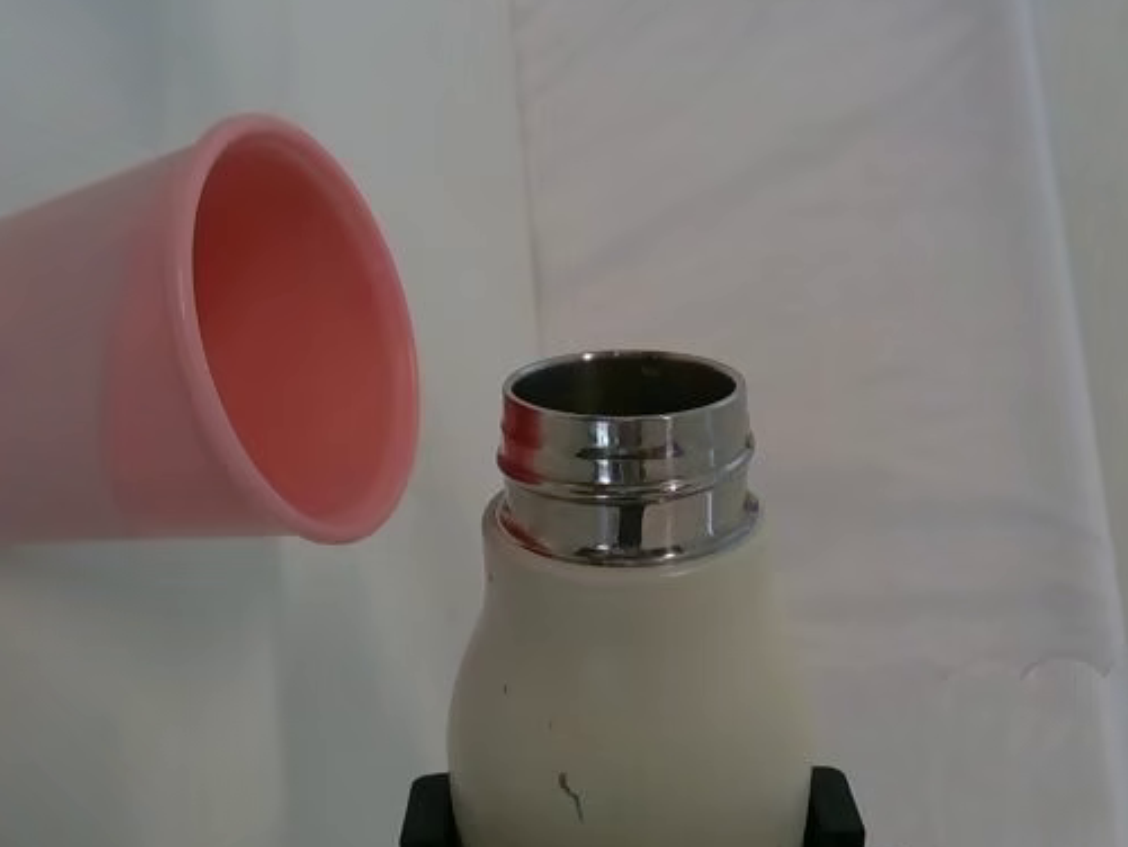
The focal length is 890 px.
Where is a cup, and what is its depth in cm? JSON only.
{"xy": [183, 354], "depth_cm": 11.1}
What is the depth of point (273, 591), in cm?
25.5
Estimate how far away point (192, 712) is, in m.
0.216
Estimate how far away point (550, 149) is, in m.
0.547
